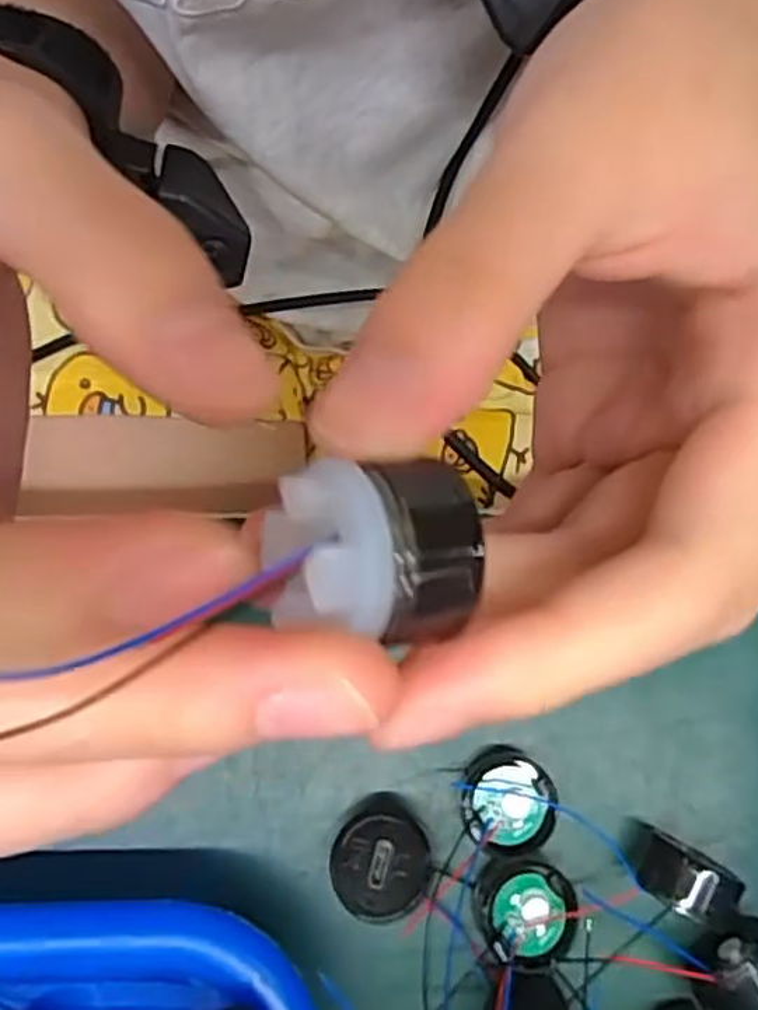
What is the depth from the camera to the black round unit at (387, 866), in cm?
18.7
